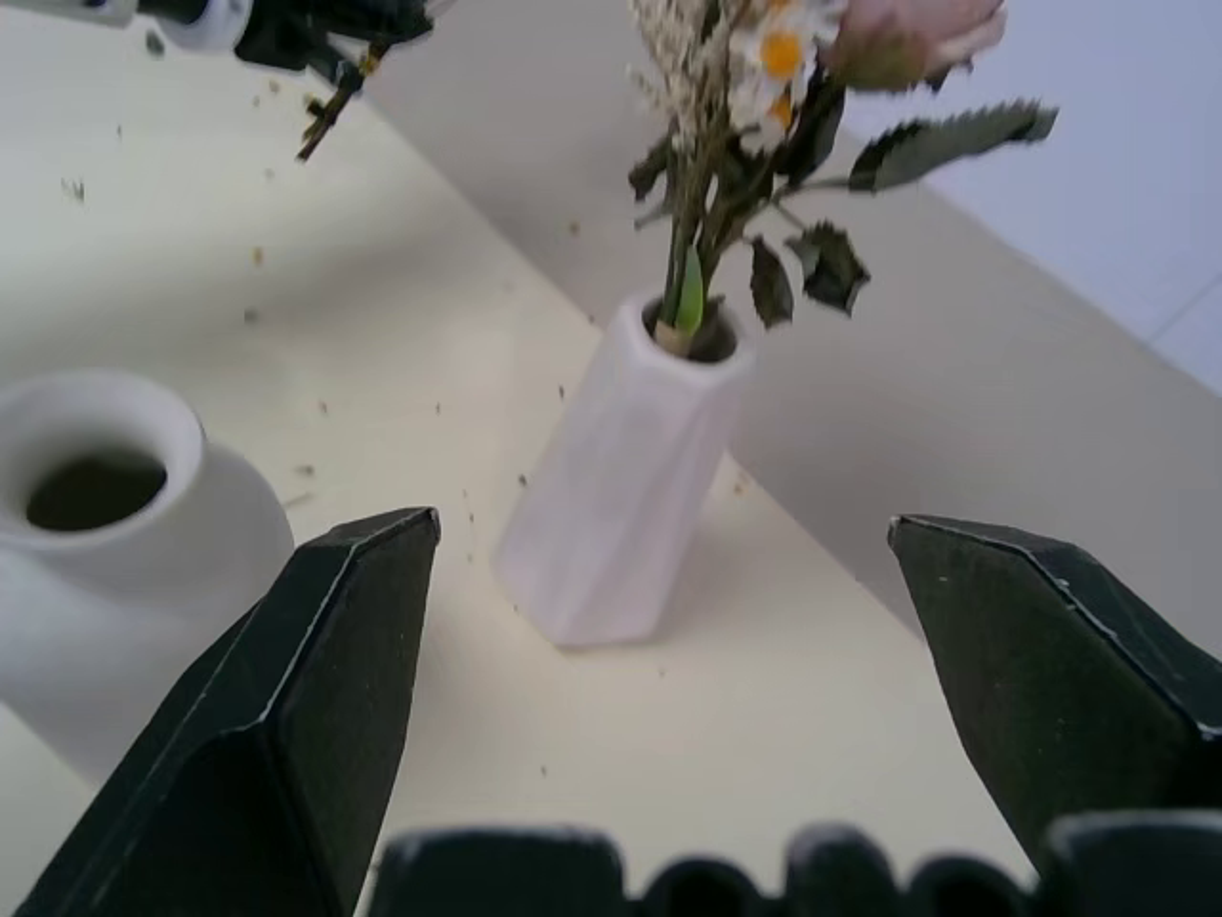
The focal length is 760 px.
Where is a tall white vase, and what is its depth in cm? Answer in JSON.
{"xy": [596, 539], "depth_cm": 27.5}
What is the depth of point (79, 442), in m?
0.17
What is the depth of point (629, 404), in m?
0.24
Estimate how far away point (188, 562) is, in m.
0.17
